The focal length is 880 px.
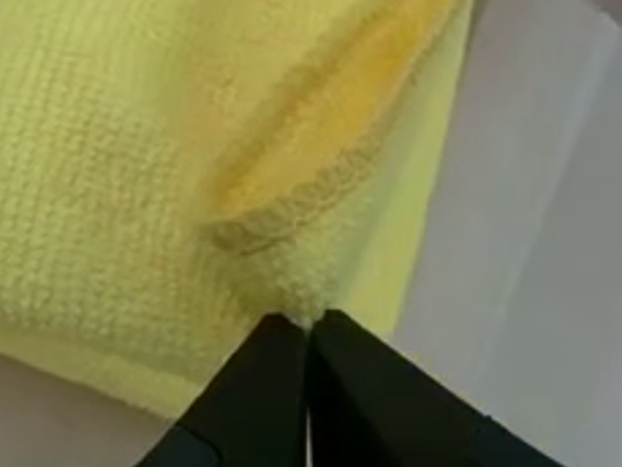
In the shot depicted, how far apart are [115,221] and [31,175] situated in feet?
0.047

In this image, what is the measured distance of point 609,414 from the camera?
19.8cm

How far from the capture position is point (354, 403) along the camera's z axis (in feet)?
0.265

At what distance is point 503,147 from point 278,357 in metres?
0.125

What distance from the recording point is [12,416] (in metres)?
0.143

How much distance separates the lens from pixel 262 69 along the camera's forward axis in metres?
0.146

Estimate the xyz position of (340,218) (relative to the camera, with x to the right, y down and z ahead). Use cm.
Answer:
(0.4, -0.2, 13.0)

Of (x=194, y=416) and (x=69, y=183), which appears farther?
(x=69, y=183)

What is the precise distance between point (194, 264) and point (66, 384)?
0.037 metres

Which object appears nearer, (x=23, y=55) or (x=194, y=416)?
(x=194, y=416)

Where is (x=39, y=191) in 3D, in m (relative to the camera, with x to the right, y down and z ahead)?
(-0.040, -0.006, 0.126)

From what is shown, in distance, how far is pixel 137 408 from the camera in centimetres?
15.2

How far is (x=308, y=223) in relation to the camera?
0.417 feet

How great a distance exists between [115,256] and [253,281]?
2.1cm

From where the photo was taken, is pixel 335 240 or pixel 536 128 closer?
pixel 335 240

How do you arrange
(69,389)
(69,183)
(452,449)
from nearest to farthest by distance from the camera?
1. (452,449)
2. (69,183)
3. (69,389)

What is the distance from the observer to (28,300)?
123mm

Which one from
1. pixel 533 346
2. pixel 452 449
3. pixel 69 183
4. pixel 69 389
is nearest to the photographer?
pixel 452 449

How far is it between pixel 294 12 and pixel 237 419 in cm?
9.4

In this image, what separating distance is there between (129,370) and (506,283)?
0.093 metres

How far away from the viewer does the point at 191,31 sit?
0.144 metres

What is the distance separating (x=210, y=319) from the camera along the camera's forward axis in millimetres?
128

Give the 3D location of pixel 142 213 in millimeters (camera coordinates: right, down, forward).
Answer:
(-26, -3, 130)
